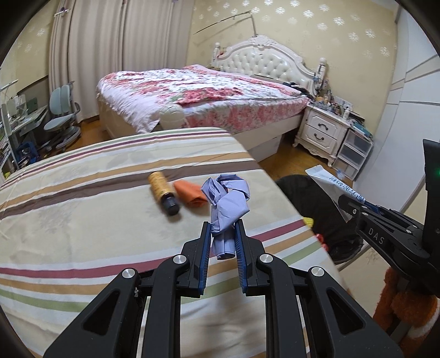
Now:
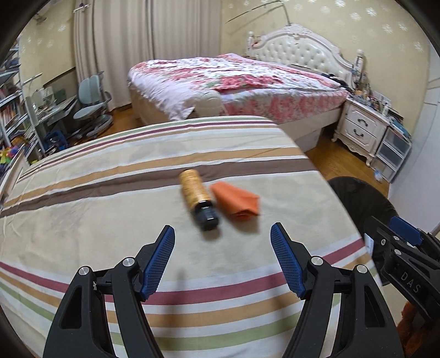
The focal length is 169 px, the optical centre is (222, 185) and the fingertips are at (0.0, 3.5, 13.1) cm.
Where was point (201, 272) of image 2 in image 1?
[168, 245]
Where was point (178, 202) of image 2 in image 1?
[148, 197]
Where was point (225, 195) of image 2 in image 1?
[183, 189]
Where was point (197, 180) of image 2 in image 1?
[162, 179]
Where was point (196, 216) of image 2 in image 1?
[162, 205]
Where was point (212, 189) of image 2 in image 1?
[173, 185]
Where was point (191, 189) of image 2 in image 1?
[158, 186]
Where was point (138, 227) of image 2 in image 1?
[119, 217]
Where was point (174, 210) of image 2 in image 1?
[146, 203]
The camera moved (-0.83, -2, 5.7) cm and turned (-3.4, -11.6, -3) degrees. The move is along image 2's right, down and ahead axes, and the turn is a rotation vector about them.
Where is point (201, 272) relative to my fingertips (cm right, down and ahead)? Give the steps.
Match in image 1: (168, 245)
Lens distortion: too large to triangulate
Estimated depth ≈ 12.8 cm
Right of the camera ≈ -1.8 cm
Down from the camera ≈ 7.4 cm
Offset = (right, down, depth) - fingertips = (-1.8, 7.4, 12.8) - (0.0, 3.5, 13.1) = (-1.8, 3.9, -0.3) cm
Between the fingers? no
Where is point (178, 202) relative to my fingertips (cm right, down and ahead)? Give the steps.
Match in image 1: (148, 197)
Lens distortion: small
With the camera's turn undone = (148, 197) rotated by (3.4, 11.6, 3) degrees = (186, 184)
Disparity in y = 184 - 202 = -18 px
Pixels from centre = 184 - 185 = -1 px
Depth = (focal length * move down - pixels from centre * move ahead) / disparity = (169 * (-2) - (-1) * 5.7) / (-18) = (-338 - (-5.7)) / (-18) = -332.3 / (-18) = 18.5 cm
Right of the camera = (x - centre x) * depth / focal length = (178 - 222) * 18.5 / 169 = -4.8 cm
Down from the camera = (y - centre y) * depth / focal length = (202 - 185) * 18.5 / 169 = 1.9 cm
Offset = (right, down, depth) - fingertips = (-4.8, 1.9, 18.5) - (0.0, 3.5, 13.1) = (-4.8, -1.6, 5.4) cm
Between the fingers? no
